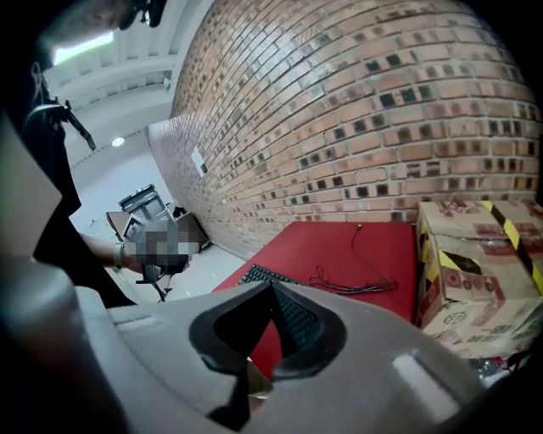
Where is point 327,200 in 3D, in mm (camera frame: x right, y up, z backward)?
(259, 85, -584)

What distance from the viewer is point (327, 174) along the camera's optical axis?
51.5 cm

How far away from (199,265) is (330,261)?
9.277 feet

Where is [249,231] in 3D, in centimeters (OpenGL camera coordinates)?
(-25.3, -14.4, -133.6)

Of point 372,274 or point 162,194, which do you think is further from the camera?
point 162,194

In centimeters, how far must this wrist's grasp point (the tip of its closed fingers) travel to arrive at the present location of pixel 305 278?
32.1

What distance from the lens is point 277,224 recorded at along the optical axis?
36.96 inches

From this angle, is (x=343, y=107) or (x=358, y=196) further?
(x=358, y=196)

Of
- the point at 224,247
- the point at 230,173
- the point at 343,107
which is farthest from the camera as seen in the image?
the point at 224,247

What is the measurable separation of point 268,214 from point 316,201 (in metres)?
0.41

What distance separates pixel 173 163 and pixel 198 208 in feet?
3.61

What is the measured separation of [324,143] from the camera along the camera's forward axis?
455mm

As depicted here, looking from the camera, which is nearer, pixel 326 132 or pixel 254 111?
pixel 326 132

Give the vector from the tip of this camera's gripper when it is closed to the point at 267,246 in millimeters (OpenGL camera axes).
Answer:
(-20, -92, -547)

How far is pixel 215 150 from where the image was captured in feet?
3.17

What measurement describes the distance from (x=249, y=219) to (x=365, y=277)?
1.04 metres

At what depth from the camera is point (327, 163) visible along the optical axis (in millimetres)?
491

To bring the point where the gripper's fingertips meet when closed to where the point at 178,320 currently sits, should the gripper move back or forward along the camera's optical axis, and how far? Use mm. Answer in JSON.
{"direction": "back", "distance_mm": 65}

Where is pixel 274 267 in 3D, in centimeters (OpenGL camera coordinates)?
(0.6, -19.4, -48.6)

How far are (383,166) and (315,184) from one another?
0.30m

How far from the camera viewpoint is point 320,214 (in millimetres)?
655

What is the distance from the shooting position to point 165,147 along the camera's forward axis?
2.06m

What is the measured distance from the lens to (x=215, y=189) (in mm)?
1338

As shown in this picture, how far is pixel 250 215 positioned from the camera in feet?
3.73

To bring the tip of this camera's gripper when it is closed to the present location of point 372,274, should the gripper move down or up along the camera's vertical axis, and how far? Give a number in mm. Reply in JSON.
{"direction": "down", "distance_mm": 98}

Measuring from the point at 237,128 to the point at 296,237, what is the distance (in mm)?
739

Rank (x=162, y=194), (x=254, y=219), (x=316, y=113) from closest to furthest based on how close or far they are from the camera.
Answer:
(x=316, y=113)
(x=254, y=219)
(x=162, y=194)
